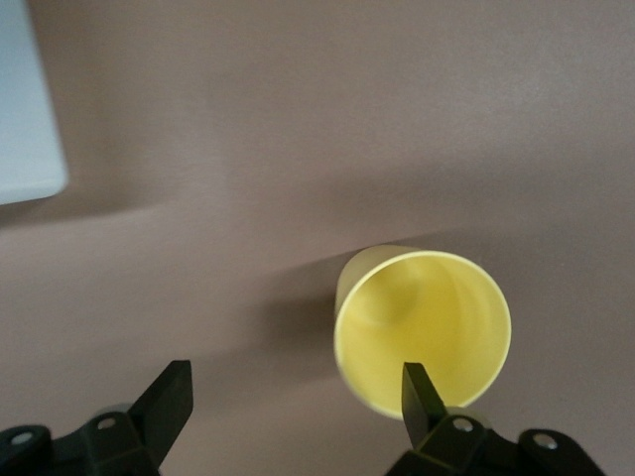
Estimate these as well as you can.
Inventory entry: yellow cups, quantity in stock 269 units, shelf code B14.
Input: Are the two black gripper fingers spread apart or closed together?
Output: The gripper fingers are spread apart.
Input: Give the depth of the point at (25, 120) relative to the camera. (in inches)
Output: 8.5 inches
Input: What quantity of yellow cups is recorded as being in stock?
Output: The recorded quantity in stock is 269 units.
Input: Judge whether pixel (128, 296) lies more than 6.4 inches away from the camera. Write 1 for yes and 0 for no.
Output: 1
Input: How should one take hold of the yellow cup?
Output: Gently, by its rim or side wall.
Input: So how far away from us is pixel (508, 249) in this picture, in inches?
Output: 9.7 inches
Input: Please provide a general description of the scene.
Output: A yellow cup rests on a plain greyish-brown surface, with its rim facing the camera. Two black gripper fingers extend into view from the bottom edge. Part of a pale, smooth object with a rounded corner is visible at the upper left.
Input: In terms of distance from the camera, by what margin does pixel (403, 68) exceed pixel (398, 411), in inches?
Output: 2.3 inches
